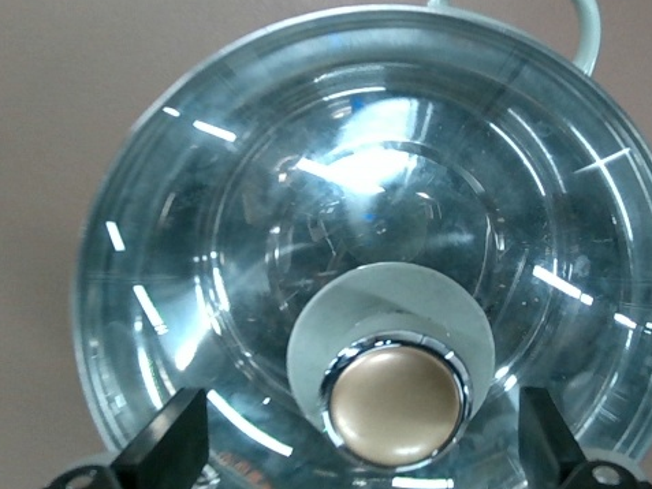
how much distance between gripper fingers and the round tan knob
18 mm
